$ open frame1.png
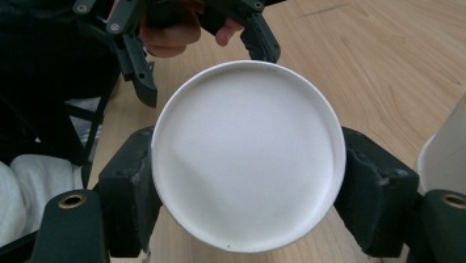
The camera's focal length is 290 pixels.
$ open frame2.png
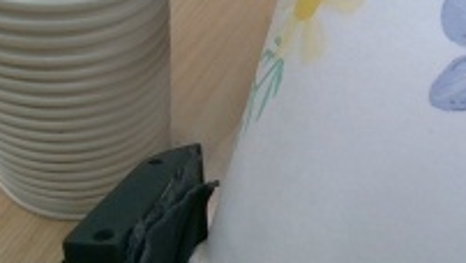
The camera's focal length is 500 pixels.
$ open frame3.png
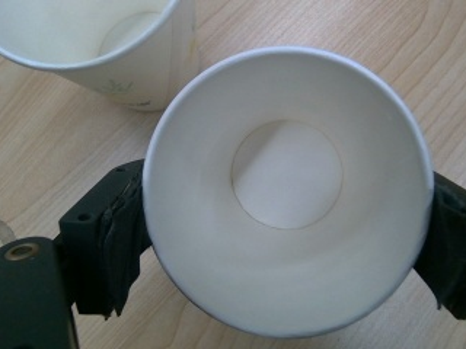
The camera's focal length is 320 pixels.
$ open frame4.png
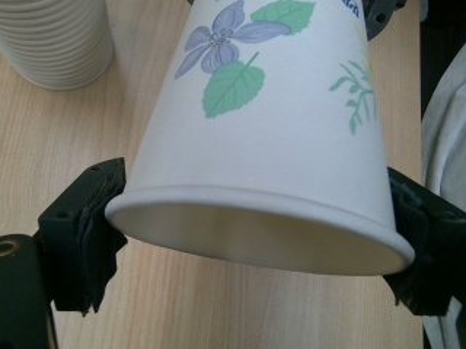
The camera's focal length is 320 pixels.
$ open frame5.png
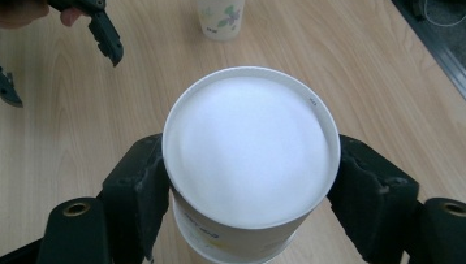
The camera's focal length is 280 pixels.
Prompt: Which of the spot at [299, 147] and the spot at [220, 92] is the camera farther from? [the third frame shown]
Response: spot at [299, 147]

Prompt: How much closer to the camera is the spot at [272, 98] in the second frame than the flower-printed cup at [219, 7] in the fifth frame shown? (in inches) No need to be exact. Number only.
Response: 10

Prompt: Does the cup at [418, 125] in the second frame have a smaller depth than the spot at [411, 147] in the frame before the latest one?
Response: yes

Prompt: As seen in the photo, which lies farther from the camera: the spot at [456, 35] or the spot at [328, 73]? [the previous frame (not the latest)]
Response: spot at [456, 35]

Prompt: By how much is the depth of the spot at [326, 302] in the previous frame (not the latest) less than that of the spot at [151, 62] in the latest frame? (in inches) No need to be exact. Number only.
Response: 6

